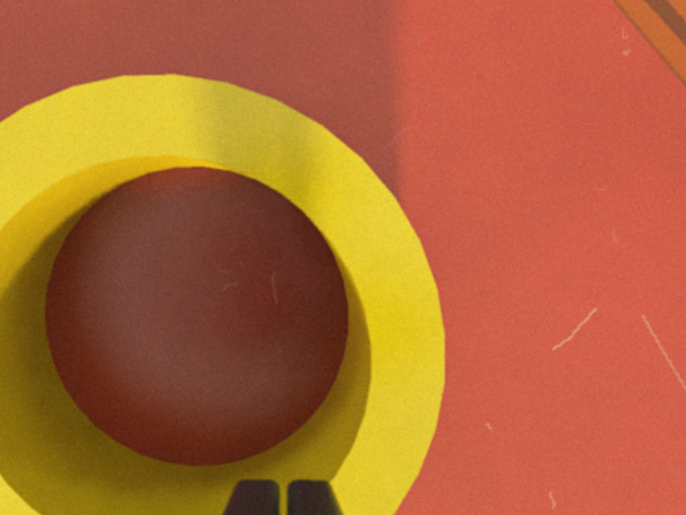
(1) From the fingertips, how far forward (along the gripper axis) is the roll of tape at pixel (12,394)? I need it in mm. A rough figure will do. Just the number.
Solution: 39
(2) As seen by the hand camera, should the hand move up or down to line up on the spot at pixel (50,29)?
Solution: up
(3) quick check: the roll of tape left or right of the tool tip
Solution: left
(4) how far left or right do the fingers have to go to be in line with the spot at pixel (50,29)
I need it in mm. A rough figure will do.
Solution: 55 left
